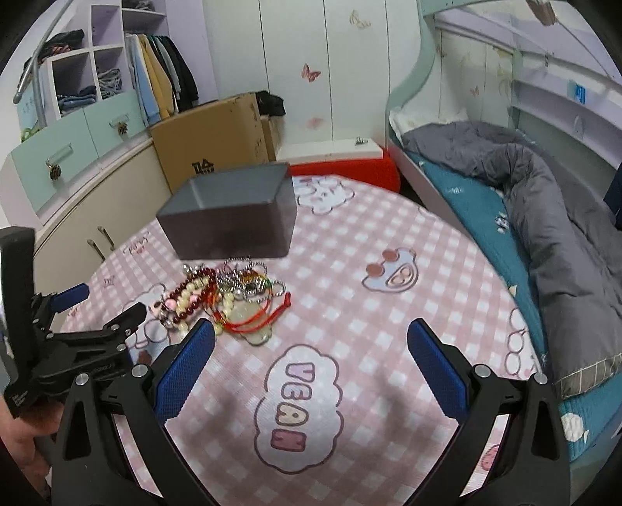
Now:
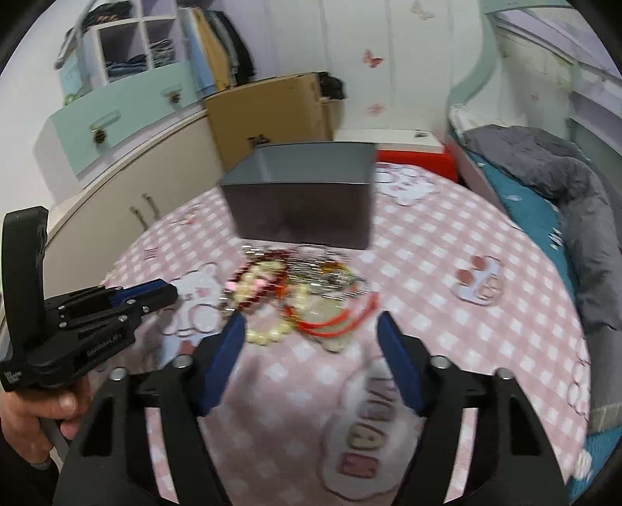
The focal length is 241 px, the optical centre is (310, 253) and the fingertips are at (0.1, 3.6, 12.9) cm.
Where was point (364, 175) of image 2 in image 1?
[274, 194]
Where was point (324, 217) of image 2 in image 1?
[243, 234]
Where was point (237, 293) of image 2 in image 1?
[176, 308]
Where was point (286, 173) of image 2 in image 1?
[214, 199]
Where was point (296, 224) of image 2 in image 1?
[225, 242]
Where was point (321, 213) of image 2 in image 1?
[241, 231]
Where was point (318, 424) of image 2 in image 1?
[251, 406]
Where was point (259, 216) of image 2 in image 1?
[195, 240]
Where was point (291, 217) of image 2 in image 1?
[221, 237]
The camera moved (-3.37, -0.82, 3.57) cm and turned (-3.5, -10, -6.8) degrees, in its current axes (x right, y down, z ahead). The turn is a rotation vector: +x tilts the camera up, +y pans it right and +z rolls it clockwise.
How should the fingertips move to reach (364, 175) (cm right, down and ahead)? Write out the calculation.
In image 1: (274, 194)
Lens distortion: too large to triangulate
Depth ≈ 17.8 cm
Right of the camera ≈ 4.3 cm
Down from the camera ≈ -6.1 cm
From the fingertips = (right, down, depth) - fingertips = (4.3, -6.1, 17.8) - (0.1, 3.6, 12.9) = (4.2, -9.7, 4.9) cm
Between the fingers? no
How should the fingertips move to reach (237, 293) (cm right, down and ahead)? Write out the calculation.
In image 1: (176, 308)
Lens distortion: too large to triangulate
Depth ≈ 18.7 cm
Right of the camera ≈ -5.9 cm
Down from the camera ≈ 3.2 cm
From the fingertips = (right, down, depth) - fingertips = (-5.9, 3.2, 18.7) - (0.1, 3.6, 12.9) = (-6.0, -0.4, 5.8) cm
Between the fingers? no
